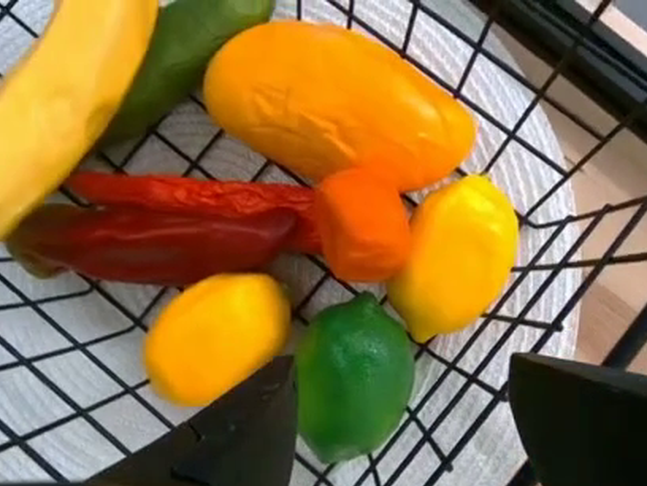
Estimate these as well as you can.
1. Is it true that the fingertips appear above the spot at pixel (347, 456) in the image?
Yes.
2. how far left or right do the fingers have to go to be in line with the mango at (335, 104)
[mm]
19 mm left.
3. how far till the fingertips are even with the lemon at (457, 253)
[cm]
9.7 cm.
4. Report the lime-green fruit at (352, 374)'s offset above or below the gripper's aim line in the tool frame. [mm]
43 mm down.
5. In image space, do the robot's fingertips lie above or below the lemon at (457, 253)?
Below.
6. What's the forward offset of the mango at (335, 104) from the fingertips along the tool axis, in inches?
4.5 in.
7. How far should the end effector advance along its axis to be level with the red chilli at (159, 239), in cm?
11.0 cm.
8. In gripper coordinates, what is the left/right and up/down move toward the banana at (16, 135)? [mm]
130 mm left, then 43 mm up.
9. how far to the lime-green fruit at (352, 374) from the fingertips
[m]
0.088 m.
